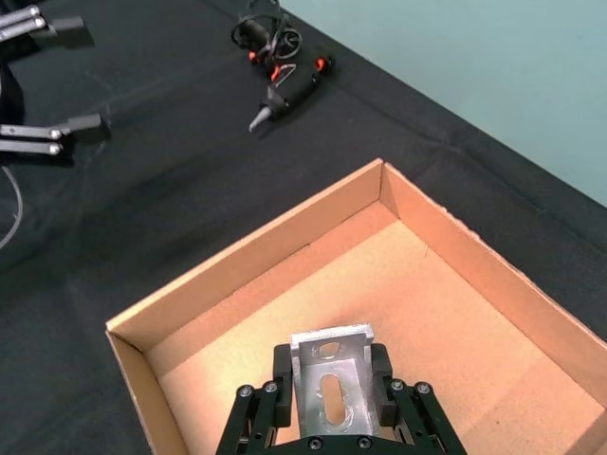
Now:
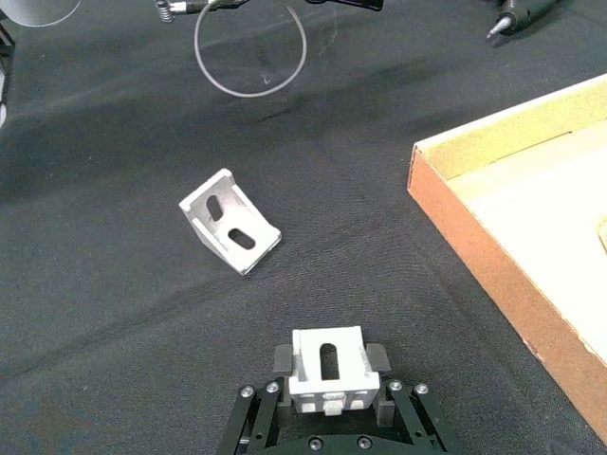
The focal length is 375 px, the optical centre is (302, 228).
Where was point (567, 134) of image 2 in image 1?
[306, 246]
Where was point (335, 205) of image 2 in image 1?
[60, 381]
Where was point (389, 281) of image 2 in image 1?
out of view
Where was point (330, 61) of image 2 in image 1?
[93, 176]
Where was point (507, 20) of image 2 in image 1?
[267, 111]
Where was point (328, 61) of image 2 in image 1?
[91, 177]
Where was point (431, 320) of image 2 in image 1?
out of view
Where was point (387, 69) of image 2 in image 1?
[149, 181]
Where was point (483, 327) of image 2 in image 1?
out of view
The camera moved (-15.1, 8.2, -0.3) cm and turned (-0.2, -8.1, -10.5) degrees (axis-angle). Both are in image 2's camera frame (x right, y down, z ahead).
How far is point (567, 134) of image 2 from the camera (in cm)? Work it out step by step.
Same point in image 1: (306, 246)
Lens distortion: small
Without the rotation = (306, 246) rotated by (0.2, 8.1, 10.5) degrees = (356, 250)
Disparity in x = 356 - 567 = -211 px
Pixels from centre = 356 - 302 = 54 px
Depth = (focal length · move right - pixels from centre · move ahead) / disparity = (375 · (-15.1) - 54 · (-0.3)) / (-211) = (-5662.5 - (-16.2)) / (-211) = -5646.3 / (-211) = 26.8 cm
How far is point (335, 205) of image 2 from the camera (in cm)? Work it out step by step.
Same point in image 1: (60, 381)
Lens distortion: small
Without the rotation = (60, 381) rotated by (0.2, 8.1, 10.5) degrees = (108, 329)
Disparity in x = 108 - 335 = -227 px
Pixels from centre = 108 - 302 = -194 px
Depth = (focal length · move right - pixels from centre · move ahead) / disparity = (375 · (-15.1) - (-194) · (-0.3)) / (-227) = (-5662.5 - 58.2) / (-227) = -5720.7 / (-227) = 25.2 cm
